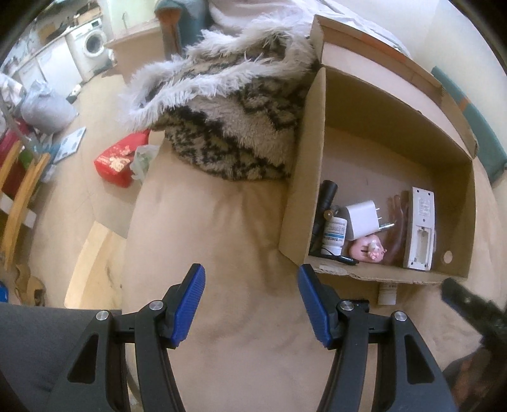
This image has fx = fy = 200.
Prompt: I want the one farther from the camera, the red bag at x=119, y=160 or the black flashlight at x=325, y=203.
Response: Looks like the red bag.

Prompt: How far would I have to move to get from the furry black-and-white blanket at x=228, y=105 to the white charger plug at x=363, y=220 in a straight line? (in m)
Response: I'd say 0.21 meters.

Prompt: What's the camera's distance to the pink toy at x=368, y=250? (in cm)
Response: Maybe 21 centimeters.

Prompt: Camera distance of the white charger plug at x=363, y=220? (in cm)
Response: 20 centimeters from the camera.

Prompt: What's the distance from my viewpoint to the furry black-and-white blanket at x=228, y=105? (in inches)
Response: 8 inches, roughly.

